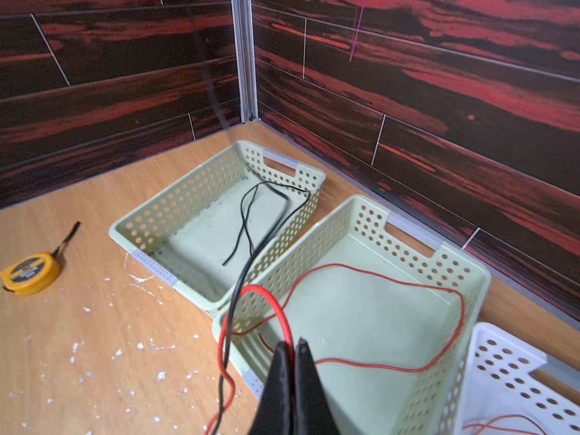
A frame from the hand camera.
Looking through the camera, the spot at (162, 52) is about 57.5 cm away.
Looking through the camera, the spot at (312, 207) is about 45.1 cm away.
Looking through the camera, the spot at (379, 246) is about 41.4 cm away.
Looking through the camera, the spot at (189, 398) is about 28.5 cm away.
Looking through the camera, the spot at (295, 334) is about 33.2 cm away.
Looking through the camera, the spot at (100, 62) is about 51.1 cm away.
